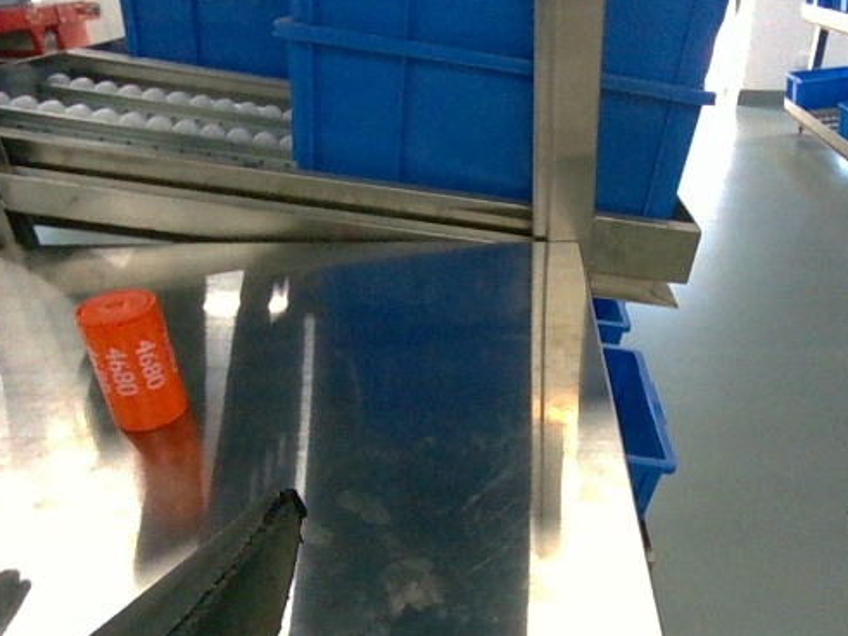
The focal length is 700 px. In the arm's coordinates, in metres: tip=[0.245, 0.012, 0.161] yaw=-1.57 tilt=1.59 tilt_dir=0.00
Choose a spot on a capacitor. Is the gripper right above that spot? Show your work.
Capacitor: at (128, 360)
Where the gripper would land: below the image
Offset right in the image ≈ -0.251 m
Offset up in the image ≈ 0.293 m
Image right, in the arm's axes = (cos(yaw), sin(yaw)) = (cos(-1.57), sin(-1.57)) = (0.001, -1.000)
Image up, in the arm's axes = (-sin(yaw), cos(yaw)) = (1.000, 0.001)
Move = offset right × image right + offset up × image up = -0.251 × (0.001, -1.000) + 0.293 × (1.000, 0.001) = (0.293, 0.251) m
Target = tip + move = (0.245, 0.012) + (0.293, 0.251) = (0.538, 0.263) m
Distance to move = √(0.293² + 0.251²) = 0.386 m
Lined up (within 0.02 m)? 0.386 ≥ 0.02, so no
